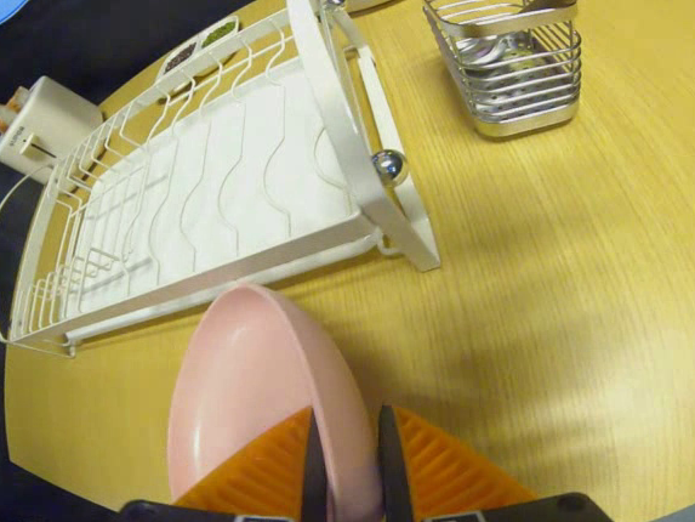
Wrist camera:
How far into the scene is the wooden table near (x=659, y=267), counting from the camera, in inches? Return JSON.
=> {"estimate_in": 6.1}
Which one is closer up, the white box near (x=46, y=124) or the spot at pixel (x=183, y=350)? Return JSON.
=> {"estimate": "spot at pixel (x=183, y=350)"}
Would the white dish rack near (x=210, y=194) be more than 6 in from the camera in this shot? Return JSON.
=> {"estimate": true}
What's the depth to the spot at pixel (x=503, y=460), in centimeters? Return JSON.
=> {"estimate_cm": 15.5}
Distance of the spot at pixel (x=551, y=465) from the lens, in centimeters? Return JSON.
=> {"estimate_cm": 14.5}
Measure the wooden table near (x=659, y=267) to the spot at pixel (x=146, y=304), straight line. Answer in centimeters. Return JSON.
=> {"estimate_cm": 29.7}
